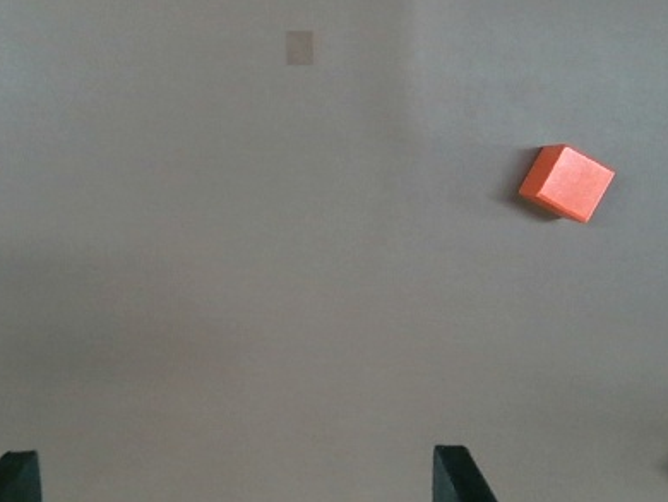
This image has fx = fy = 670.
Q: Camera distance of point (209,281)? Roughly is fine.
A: The depth is 59 cm.
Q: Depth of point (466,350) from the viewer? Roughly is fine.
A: Looks like 62 cm.
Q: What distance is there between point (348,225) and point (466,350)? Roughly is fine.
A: Somewhere around 16 cm.
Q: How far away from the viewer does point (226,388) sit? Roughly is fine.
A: 61 cm, roughly.
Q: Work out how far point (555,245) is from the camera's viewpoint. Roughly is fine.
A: I'd estimate 61 cm.
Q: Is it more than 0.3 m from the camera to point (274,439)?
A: yes
